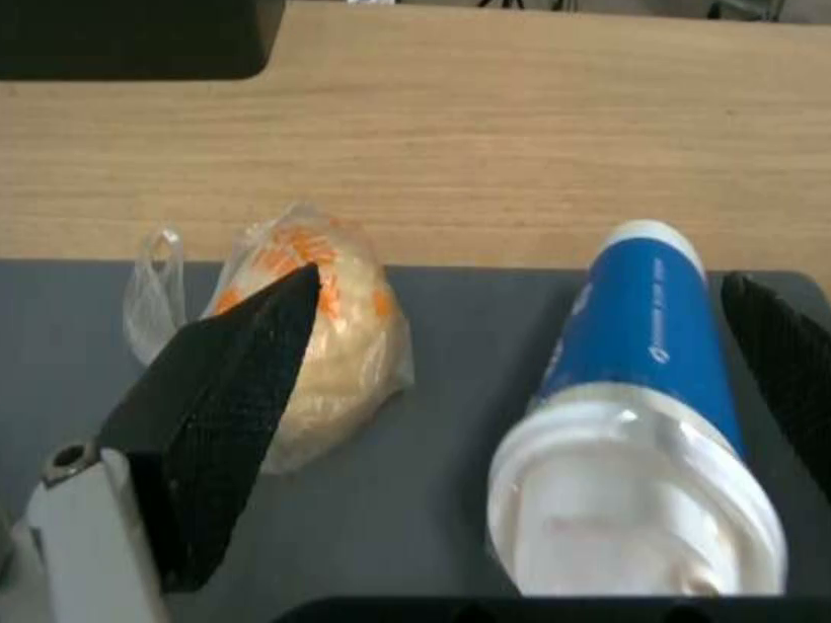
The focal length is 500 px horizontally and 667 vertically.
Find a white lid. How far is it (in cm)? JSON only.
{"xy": [615, 499], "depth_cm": 13.6}
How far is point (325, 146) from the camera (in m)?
0.337
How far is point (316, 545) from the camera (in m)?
0.198
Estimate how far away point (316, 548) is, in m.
0.198
